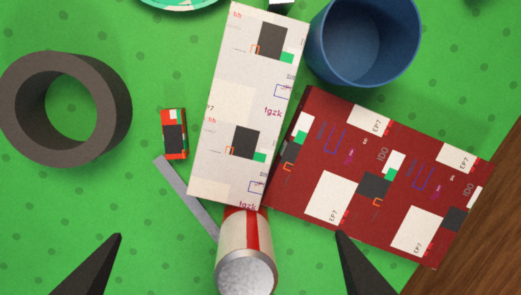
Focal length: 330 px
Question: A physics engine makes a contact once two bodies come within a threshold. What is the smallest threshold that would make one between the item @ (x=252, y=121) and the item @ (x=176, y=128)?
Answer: 1.2 cm

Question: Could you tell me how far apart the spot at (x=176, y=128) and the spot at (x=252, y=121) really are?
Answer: 8.5 cm

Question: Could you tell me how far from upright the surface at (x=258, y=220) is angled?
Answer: 0°

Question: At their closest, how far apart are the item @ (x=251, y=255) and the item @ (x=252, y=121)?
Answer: 0.4 cm

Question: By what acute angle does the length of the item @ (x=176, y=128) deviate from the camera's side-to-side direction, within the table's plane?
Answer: 87°

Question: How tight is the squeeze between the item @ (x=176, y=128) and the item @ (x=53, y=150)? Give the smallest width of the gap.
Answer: 3.6 cm

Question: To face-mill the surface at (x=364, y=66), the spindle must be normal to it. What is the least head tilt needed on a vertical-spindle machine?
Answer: 0°

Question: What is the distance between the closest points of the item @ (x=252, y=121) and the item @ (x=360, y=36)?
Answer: 0.4 cm

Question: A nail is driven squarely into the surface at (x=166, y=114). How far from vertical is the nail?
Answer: 1°

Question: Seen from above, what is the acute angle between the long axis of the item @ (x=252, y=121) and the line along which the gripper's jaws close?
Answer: 75°

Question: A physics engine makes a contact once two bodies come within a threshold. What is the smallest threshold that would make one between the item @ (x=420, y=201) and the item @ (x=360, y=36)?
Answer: 1.0 cm

